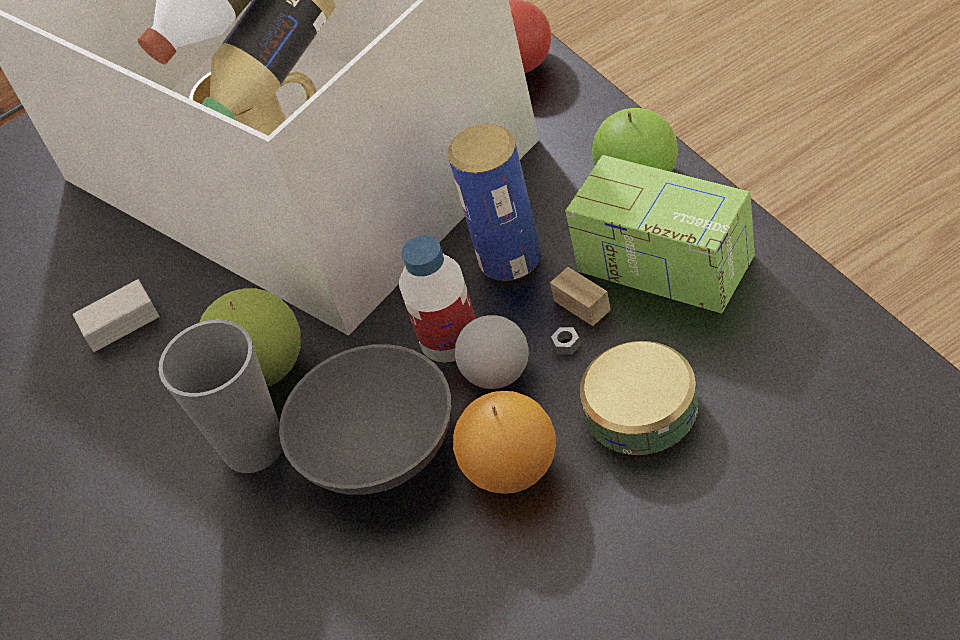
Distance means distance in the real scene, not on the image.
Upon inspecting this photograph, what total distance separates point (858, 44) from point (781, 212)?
431 mm

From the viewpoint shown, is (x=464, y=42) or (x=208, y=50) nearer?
(x=464, y=42)

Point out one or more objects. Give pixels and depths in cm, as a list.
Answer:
- block (115, 315): 122.3 cm
- cup (230, 406): 104.4 cm

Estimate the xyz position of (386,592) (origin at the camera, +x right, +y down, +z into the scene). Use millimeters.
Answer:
(-66, 194, 1026)

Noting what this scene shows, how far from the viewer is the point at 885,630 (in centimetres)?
93.7

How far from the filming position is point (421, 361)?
1104mm

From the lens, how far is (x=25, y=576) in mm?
1096

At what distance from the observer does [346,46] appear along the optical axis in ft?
4.569

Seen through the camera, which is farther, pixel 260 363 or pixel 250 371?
pixel 260 363

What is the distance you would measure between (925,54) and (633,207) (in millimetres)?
1629

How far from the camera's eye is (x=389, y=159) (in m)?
1.139

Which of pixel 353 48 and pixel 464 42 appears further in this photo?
pixel 353 48

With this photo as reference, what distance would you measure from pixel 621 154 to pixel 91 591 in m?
0.538

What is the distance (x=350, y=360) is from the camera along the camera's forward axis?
1123 millimetres

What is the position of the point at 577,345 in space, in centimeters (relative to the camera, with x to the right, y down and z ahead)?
(7.6, 2.0, 113.2)

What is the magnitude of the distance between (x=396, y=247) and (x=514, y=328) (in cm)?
14.9

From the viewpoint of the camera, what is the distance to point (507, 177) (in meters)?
1.107

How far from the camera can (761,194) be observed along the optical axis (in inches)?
95.07
